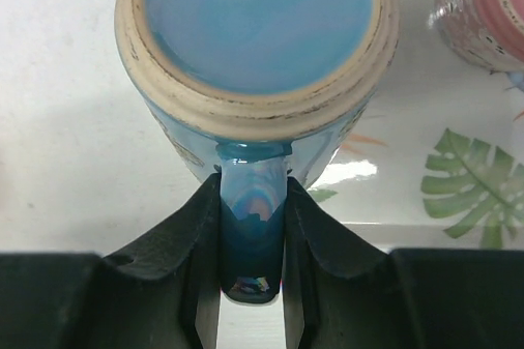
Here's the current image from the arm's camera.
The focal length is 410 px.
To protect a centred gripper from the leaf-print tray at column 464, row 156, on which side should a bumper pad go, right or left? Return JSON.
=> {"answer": "right"}
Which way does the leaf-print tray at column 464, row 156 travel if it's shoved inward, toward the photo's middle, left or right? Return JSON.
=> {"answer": "left"}
